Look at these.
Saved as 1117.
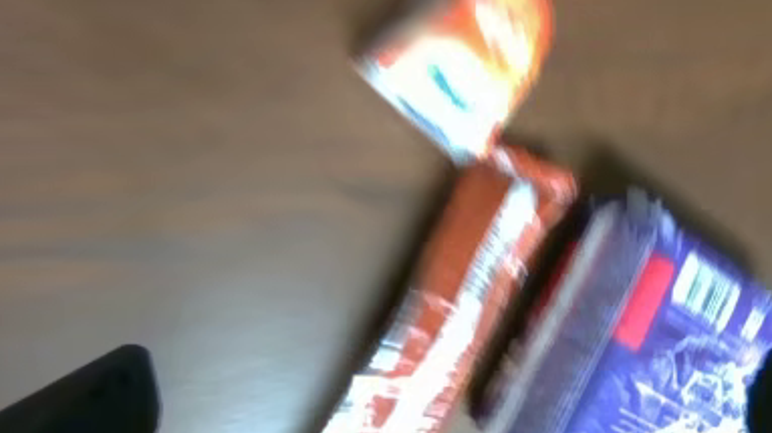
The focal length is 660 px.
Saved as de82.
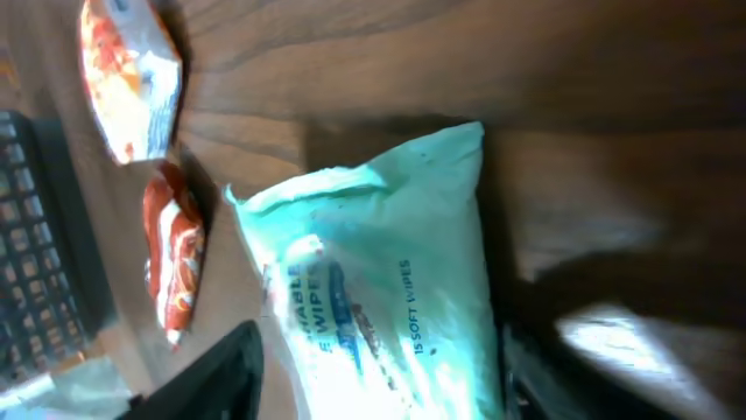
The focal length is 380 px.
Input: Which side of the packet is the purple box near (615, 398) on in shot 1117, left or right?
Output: Right.
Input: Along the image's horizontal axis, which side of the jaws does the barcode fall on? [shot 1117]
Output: Right.
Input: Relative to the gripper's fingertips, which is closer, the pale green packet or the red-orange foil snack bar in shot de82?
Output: The pale green packet.
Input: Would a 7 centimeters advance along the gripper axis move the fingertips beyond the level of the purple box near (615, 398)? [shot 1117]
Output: No.
